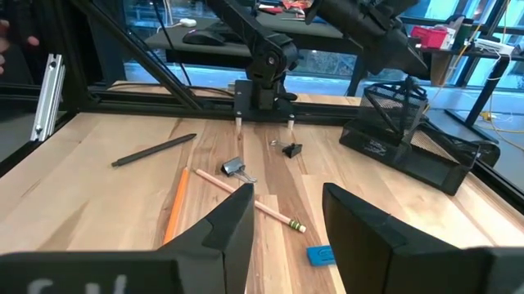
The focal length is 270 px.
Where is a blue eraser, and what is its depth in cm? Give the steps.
Location: (321, 255)
Endpoints: (319, 246), (322, 266)
Apparent span = sqrt((322 - 319)^2 + (266 - 246)^2) = 20 px
Real span ≈ 2.1 cm
Depth = focal length * real span / apparent span = 270 * 2.1 / 20 = 28.4 cm
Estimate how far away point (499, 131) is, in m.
2.668
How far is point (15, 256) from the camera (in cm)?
3.5
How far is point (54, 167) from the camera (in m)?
0.365
